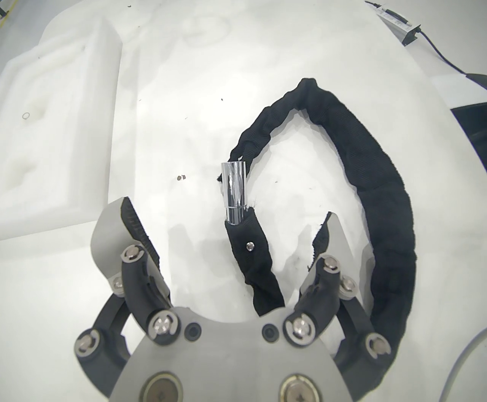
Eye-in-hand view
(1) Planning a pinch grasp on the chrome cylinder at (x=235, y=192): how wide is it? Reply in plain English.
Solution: The real width of the chrome cylinder at (x=235, y=192) is roughly 1.8 centimeters.
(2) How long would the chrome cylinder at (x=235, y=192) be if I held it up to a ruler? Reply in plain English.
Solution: Based on the photo, the length of the chrome cylinder at (x=235, y=192) is estimated at 4.8 centimeters.
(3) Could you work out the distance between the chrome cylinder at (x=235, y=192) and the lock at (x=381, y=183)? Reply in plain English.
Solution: The distance from the chrome cylinder at (x=235, y=192) to the lock at (x=381, y=183) is 11.1 centimeters.
